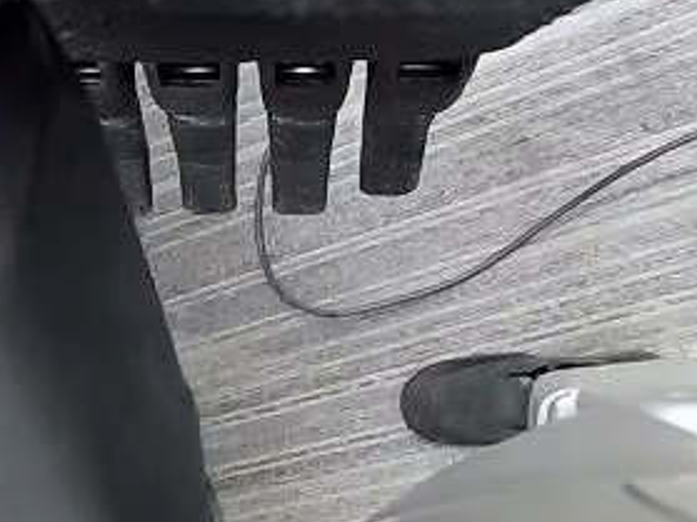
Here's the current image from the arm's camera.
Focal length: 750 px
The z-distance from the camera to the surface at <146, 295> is 6.7 centimetres.
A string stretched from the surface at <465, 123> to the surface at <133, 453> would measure 59.0 centimetres.
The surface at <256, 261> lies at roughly 66.5 centimetres from the camera.
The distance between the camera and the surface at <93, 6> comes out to 7.8 centimetres.
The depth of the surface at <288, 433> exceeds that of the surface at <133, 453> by 57.8 centimetres.
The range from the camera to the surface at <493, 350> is 61.0 centimetres.
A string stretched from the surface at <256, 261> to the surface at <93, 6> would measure 59.0 centimetres.
